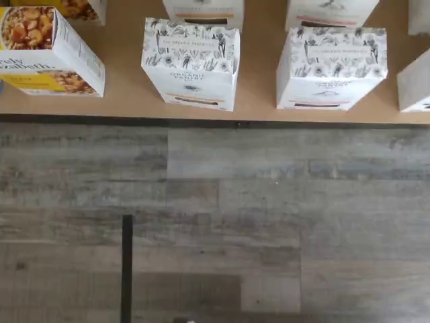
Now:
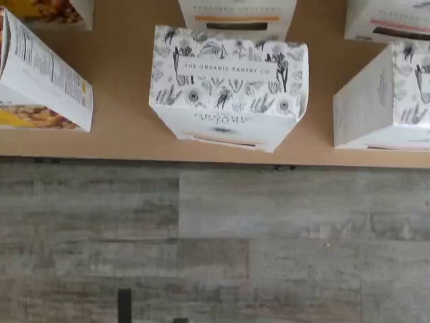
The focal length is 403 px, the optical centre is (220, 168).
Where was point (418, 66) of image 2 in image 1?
[306, 41]
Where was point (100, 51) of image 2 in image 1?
[110, 40]
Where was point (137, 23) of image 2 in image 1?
[136, 20]
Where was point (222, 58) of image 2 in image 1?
[185, 36]
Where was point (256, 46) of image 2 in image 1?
[207, 29]
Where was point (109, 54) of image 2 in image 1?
[117, 42]
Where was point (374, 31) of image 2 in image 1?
[302, 25]
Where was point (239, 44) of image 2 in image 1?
[196, 28]
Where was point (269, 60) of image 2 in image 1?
[214, 37]
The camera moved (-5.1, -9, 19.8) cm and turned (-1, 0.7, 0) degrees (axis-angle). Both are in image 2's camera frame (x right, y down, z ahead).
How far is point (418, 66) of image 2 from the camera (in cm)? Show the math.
In image 1: (306, 41)
Lens distortion: small
With the camera's turn undone = (306, 41) rotated by (1, -0.7, 0) degrees = (301, 34)
Parallax in x = 301 - 418 = -117 px
Pixels from centre = 301 - 220 = 81 px
Depth = (focal length × move right - pixels from centre × move ahead) / parallax = (403 × (-5.1) - 81 × 19.8) / (-117) = (-2055.3 - 1603.8) / (-117) = -3659.1 / (-117) = 31.3 cm
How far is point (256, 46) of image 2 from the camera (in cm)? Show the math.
In image 1: (207, 29)
Lens distortion: small
With the camera's turn undone = (207, 29) rotated by (1, -0.7, 0) degrees = (202, 21)
Parallax in x = 202 - 256 = -54 px
Pixels from centre = 202 - 220 = -18 px
Depth = (focal length × move right - pixels from centre × move ahead) / parallax = (403 × (-5.1) - (-18) × 19.8) / (-54) = (-2055.3 - (-356.4)) / (-54) = -1698.9 / (-54) = 31.5 cm
